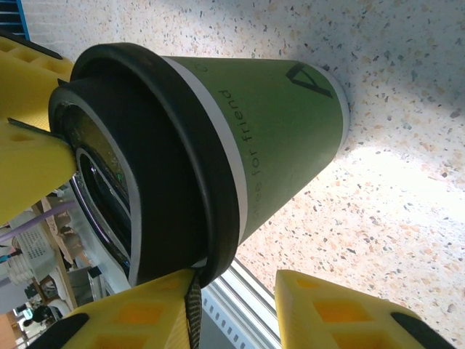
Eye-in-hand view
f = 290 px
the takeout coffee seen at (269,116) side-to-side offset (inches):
0.4 right
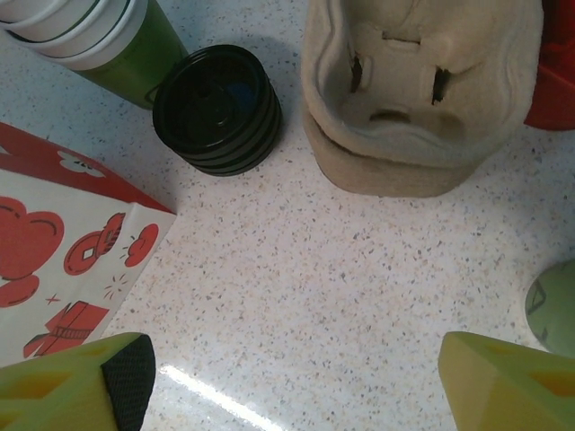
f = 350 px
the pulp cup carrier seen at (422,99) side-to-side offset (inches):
2.9 right
